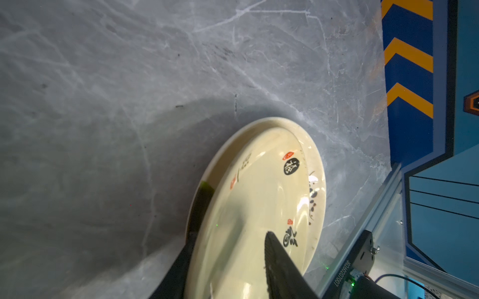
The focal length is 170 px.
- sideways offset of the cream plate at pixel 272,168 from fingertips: 3.2 cm to the right.
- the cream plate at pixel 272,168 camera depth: 13.1 cm.
